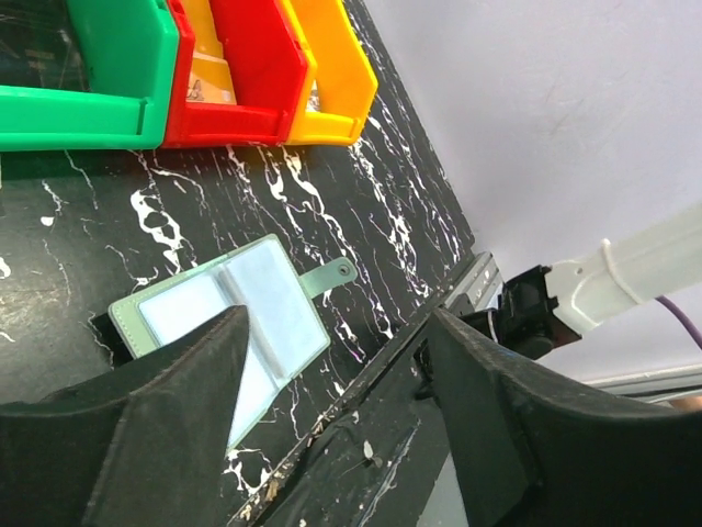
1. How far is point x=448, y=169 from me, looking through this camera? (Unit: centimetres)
75.5 cm
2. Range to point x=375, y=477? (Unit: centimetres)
36.0 cm
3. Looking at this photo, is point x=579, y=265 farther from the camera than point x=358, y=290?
no
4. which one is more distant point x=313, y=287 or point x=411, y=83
point x=411, y=83
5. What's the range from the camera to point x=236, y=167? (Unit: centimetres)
34.8 cm
